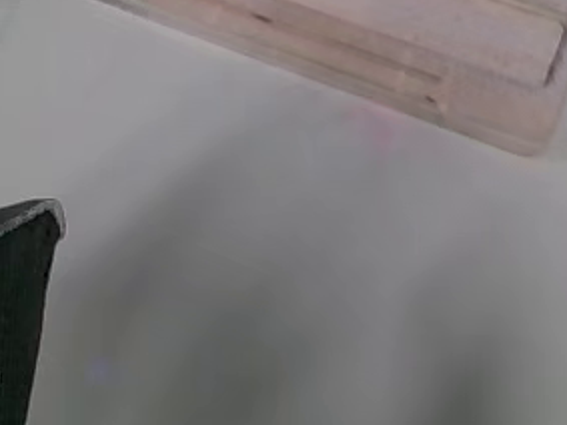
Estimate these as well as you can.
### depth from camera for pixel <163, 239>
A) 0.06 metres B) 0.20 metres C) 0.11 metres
B)

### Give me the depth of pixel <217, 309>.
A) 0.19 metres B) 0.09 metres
A)

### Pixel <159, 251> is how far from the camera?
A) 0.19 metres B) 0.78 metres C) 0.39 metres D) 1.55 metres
A)

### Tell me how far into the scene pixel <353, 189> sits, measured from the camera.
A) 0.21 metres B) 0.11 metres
A)

